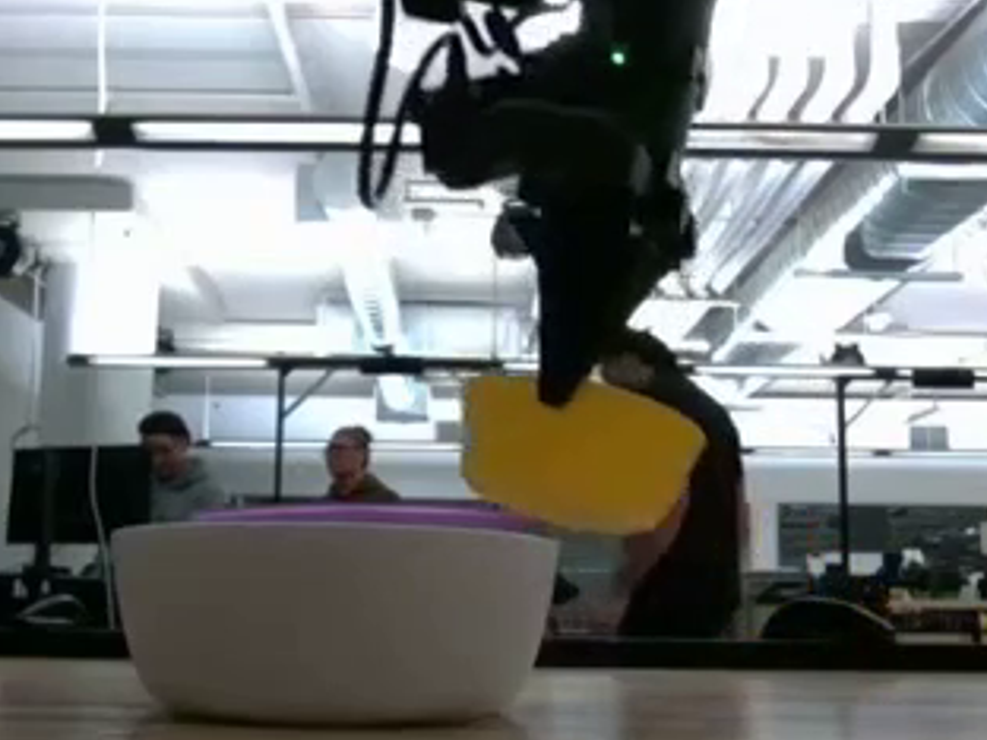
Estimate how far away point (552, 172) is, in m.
0.346
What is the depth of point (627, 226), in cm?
39.9
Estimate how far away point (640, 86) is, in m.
0.401
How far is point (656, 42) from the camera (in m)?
0.399
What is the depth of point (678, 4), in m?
0.399
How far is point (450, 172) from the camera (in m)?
0.455
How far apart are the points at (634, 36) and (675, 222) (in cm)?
9.9
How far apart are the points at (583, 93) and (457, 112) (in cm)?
5.0
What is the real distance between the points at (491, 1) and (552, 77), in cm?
5.1
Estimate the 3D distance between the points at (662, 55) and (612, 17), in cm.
2.5
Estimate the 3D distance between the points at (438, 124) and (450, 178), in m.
0.051
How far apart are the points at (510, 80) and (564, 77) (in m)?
0.022
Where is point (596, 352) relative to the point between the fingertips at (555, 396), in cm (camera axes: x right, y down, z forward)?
1.7, -1.8, -0.5
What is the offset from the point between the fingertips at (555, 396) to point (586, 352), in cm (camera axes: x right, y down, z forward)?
1.2, -1.7, -1.6
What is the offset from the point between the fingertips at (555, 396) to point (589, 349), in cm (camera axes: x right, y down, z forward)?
1.3, -1.8, -1.7
